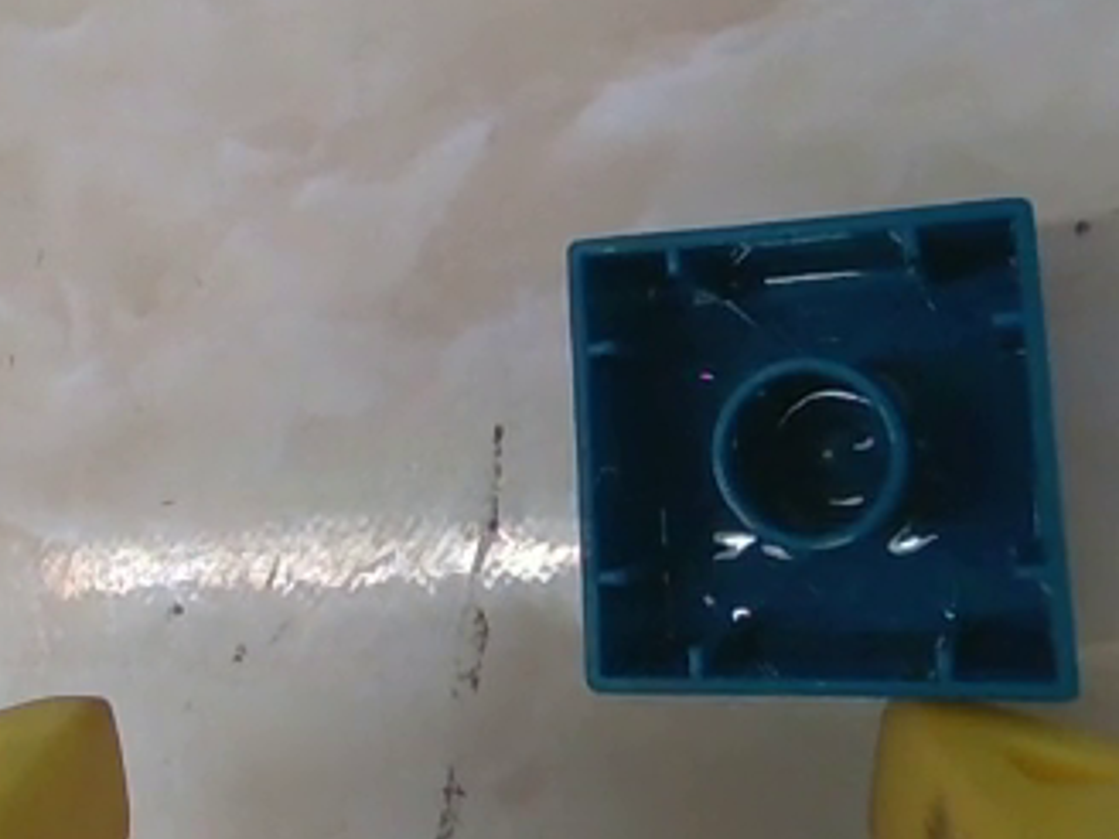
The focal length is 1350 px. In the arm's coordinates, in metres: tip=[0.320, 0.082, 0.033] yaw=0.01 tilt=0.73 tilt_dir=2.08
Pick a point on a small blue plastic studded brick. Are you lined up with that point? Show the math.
Small blue plastic studded brick: at (813, 400)
Going straight down, the gripper lands at: (606, 717)
Error right in the picture ≈ 0.021 m
Error up in the picture ≈ 0.026 m
Picture right, in the arm's axes = (cos(yaw), sin(yaw)) = (cos(0.01), sin(0.01)) = (1.000, 0.010)
Picture up, in the arm's axes = (-sin(yaw), cos(yaw)) = (-0.010, 1.000)
Move = error right · picture right + error up · picture up = 0.021 · (1.000, 0.010) + 0.026 · (-0.010, 1.000) = (0.021, 0.026) m
New position = tip + move = (0.320, 0.082) + (0.021, 0.026) = (0.341, 0.108) m
Length of the move = √(0.021² + 0.026²) = 0.033 m
Lined up (within 0.02 m)? 0.033 ≥ 0.02, so no
